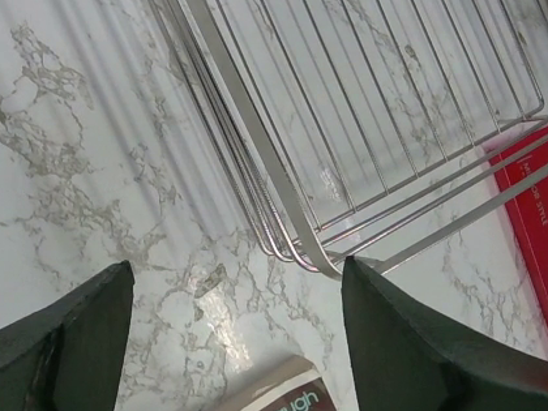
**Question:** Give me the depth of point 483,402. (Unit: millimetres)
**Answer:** approx. 64 mm

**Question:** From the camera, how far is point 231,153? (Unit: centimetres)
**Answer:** approx. 33 cm

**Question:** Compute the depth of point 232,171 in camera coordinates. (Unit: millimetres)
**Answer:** approx. 331 mm

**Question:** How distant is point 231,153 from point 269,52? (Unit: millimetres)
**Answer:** approx. 78 mm

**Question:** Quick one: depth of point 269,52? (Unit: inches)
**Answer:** approx. 14 in

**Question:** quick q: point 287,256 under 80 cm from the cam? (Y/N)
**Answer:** Y

